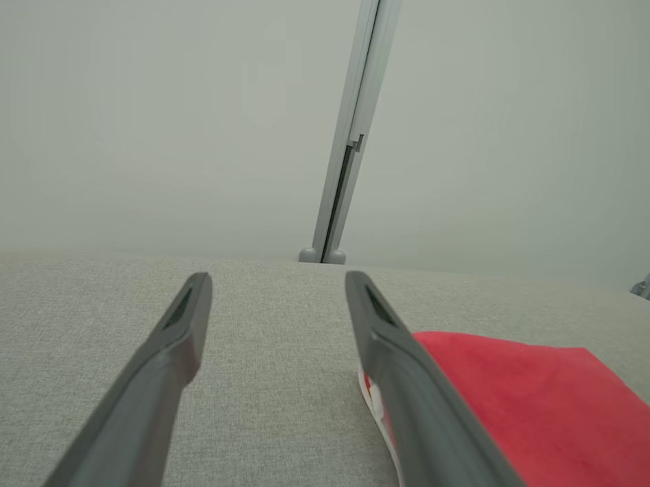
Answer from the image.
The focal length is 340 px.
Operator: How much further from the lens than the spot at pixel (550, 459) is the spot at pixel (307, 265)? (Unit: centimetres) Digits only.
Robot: 24.6
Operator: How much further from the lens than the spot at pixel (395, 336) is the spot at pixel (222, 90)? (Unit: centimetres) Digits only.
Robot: 52.1
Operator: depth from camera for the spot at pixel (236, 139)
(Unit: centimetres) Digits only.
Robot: 64.2
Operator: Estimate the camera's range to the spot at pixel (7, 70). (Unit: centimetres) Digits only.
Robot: 49.6
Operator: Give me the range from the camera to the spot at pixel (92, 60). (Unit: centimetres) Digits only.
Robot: 52.7
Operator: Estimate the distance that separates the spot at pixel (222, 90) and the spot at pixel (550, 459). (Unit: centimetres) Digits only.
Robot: 65.2
